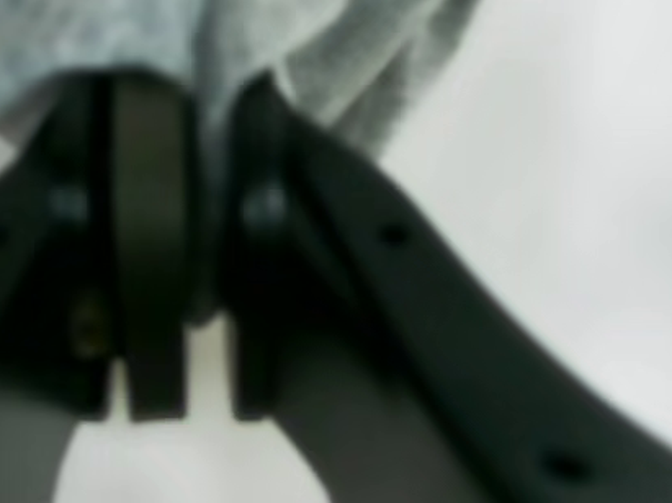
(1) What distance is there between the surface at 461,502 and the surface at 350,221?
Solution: roughly 2.9 centimeters
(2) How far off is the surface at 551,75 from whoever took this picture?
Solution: roughly 18.8 centimeters
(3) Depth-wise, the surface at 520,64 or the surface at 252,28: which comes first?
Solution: the surface at 252,28
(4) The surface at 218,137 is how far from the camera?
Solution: roughly 9.7 centimeters
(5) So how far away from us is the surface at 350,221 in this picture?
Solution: roughly 8.5 centimeters
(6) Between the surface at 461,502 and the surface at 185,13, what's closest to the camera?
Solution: the surface at 461,502
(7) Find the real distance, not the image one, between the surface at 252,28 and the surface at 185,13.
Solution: roughly 0.8 centimeters
